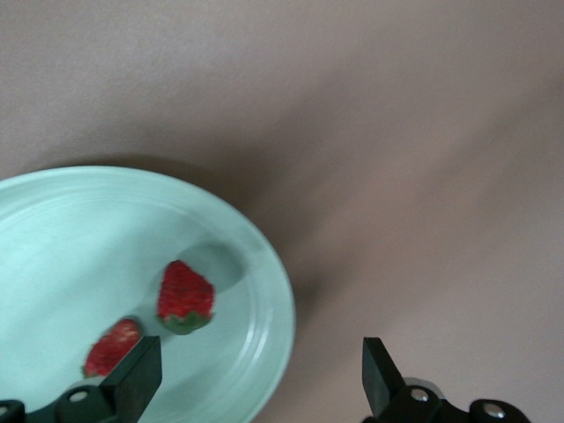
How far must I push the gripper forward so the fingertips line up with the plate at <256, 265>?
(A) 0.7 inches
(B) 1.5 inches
B
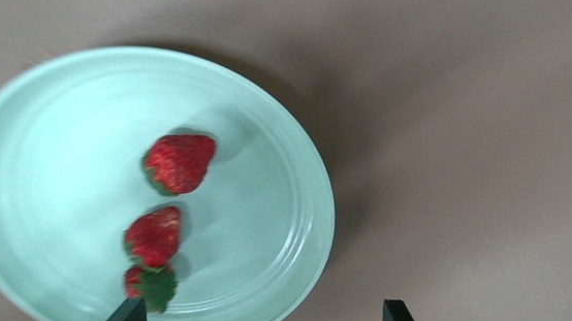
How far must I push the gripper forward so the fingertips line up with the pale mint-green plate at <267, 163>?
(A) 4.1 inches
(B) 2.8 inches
B
